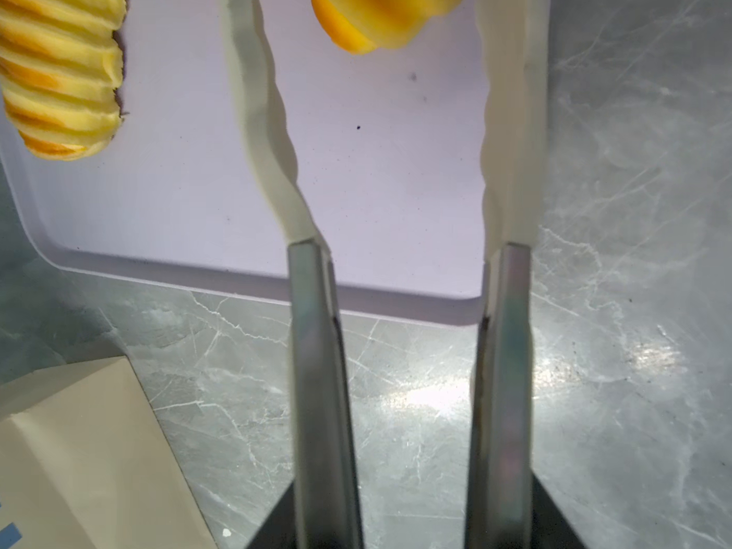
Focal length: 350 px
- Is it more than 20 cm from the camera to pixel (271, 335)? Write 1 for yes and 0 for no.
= 1
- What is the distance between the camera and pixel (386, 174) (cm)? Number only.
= 18.6
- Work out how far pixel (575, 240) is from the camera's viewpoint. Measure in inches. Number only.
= 6.2
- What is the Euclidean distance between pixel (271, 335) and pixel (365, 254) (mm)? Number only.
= 100
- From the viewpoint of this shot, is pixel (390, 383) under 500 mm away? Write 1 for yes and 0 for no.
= 1
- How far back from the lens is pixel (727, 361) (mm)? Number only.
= 145
